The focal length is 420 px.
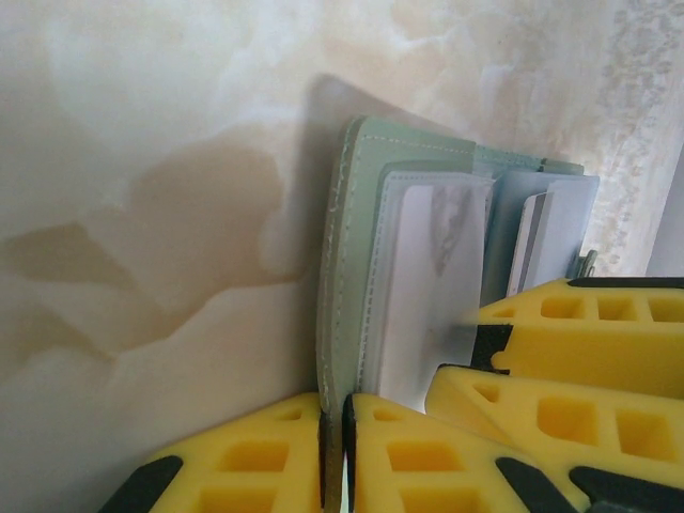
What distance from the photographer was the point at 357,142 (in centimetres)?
7.6

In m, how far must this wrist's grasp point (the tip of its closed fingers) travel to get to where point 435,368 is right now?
0.032

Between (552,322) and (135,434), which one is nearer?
(135,434)

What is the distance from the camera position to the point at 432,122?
0.328 ft

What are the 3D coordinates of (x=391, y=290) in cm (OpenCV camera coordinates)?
(1.2, 0.6, 9.1)

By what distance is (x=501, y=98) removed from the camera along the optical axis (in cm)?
12.3

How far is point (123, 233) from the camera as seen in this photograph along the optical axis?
5.5cm

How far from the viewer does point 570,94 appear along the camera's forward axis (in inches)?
6.43

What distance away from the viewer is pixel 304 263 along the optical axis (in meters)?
0.081

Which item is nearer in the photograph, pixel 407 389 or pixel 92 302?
pixel 92 302

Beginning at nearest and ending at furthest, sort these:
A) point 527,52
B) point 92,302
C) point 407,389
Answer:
point 92,302, point 407,389, point 527,52

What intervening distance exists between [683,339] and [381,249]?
0.225ft

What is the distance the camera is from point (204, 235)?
6.4 centimetres

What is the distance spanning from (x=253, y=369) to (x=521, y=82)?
117mm

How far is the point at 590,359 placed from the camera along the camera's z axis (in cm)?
10.0

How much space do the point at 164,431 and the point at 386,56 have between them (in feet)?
0.260

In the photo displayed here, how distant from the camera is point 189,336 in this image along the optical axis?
6.6 cm

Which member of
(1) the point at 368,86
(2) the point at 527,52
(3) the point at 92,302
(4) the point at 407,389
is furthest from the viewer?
(2) the point at 527,52

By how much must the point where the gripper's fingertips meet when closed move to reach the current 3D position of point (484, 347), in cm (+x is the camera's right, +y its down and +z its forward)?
(3.9, -1.1, 1.8)

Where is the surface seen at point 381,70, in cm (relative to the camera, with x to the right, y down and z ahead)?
(0.9, -3.8, 8.3)

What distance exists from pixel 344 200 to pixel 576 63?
140 millimetres

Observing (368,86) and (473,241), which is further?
(473,241)

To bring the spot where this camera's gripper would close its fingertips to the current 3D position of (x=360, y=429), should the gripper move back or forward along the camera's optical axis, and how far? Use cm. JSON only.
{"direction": "back", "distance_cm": 2.1}

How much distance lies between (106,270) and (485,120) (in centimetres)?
10.5

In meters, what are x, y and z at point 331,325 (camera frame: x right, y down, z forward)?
(-0.001, 0.012, 0.080)

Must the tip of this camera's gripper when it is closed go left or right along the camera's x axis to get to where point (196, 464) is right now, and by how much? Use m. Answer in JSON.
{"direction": "left", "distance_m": 0.021}

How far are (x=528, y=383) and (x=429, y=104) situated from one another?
0.065 meters
